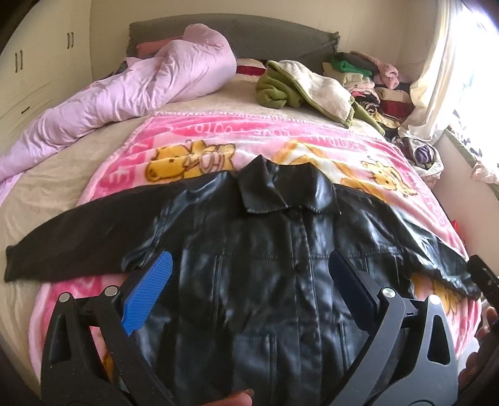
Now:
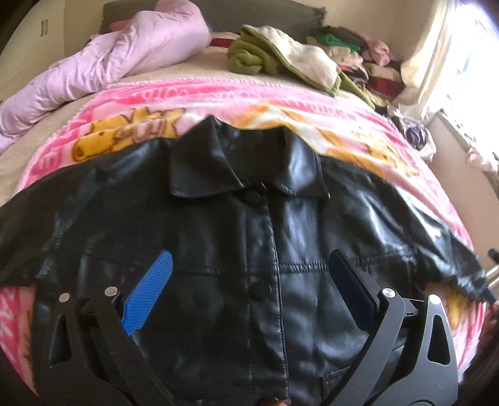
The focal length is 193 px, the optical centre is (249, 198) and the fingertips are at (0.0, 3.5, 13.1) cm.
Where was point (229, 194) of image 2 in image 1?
[279, 211]
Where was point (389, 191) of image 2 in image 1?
[384, 209]
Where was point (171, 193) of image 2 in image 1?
[246, 210]
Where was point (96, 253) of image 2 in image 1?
[194, 247]
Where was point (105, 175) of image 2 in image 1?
[193, 196]
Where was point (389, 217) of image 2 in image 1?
[383, 227]
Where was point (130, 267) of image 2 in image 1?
[219, 256]
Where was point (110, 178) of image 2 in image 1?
[197, 198]
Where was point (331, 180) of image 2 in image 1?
[342, 202]
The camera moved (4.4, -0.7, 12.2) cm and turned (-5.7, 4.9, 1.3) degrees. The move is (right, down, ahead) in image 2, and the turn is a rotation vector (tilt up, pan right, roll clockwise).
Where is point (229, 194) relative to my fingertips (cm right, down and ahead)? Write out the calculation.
Same point in image 1: (279, 211)
Lens distortion: small
Corrected for the turn = (279, 211) rotated by (5.7, -4.9, -1.3) degrees = (262, 191)
Parallax in x = 262 - 229 = 33 px
Pixels from centre = 262 - 249 = 13 px
Depth = (focal length * move right - pixels from centre * move ahead) / parallax = (193 * 4.4 - 13 * 12.2) / 33 = (849.2 - 158.6) / 33 = 690.6 / 33 = 20.9 cm
Right of the camera = (x - centre x) * depth / focal length = (229 - 249) * 20.9 / 193 = -2.2 cm
Down from the camera = (y - centre y) * depth / focal length = (194 - 198) * 20.9 / 193 = -0.4 cm
From the fingertips = (right, down, depth) - fingertips = (-2.2, -0.4, 20.9) - (0.0, 3.5, 13.1) = (-2.2, -3.9, 7.8) cm
Is that point where the fingertips would close? no
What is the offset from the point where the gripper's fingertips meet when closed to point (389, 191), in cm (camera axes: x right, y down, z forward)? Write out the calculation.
Same point in image 1: (384, 209)
Lens distortion: too large to triangulate
Estimated depth ~ 24.1 cm
Right of the camera ~ 21.7 cm
Down from the camera ~ -1.1 cm
From the fingertips = (right, down, depth) - fingertips = (21.7, -1.1, 24.1) - (0.0, 3.5, 13.1) = (21.7, -4.6, 11.0) cm
Is that point where the fingertips would close? no
